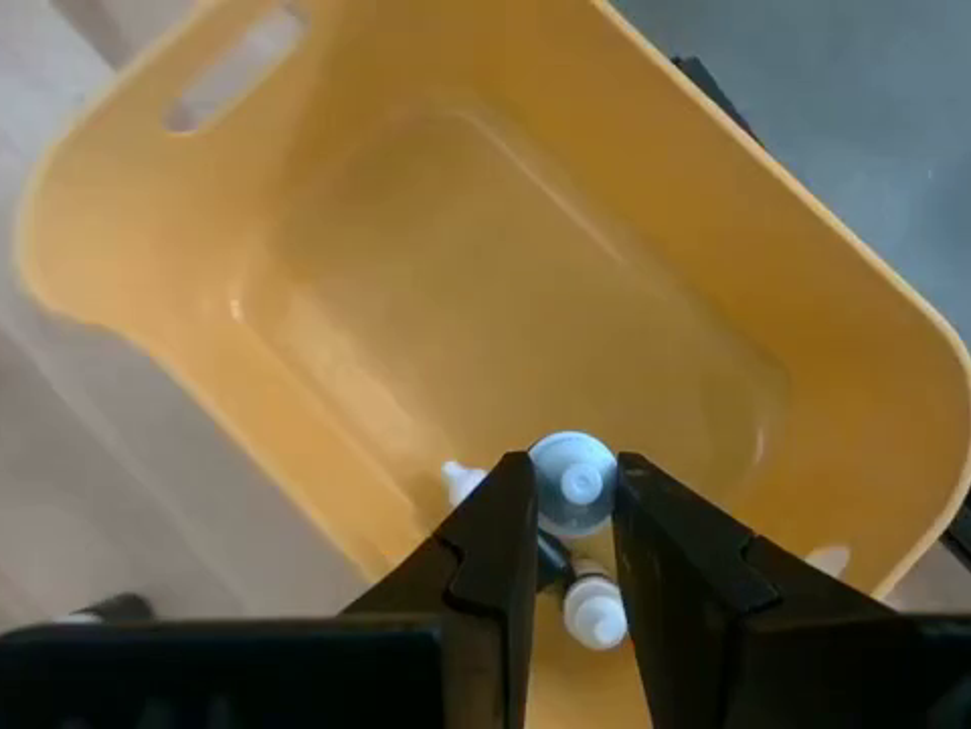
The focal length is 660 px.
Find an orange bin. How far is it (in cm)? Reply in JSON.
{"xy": [468, 250], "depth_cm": 22.5}
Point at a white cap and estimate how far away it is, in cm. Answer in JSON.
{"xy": [454, 478], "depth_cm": 21.4}
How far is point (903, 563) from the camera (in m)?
0.141
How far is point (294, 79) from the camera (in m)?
0.194
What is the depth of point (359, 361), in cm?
22.1
